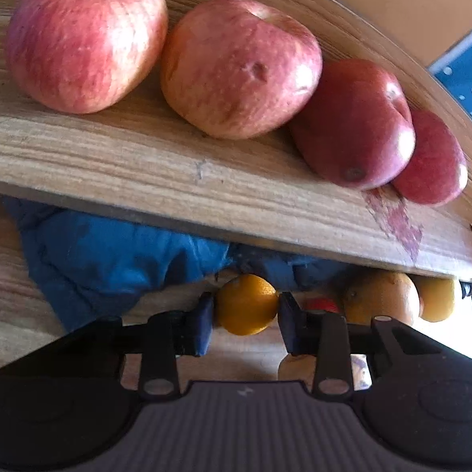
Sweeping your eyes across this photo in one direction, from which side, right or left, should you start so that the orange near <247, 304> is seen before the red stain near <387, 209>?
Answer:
left
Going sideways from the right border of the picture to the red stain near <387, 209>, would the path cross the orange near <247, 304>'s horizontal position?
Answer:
no
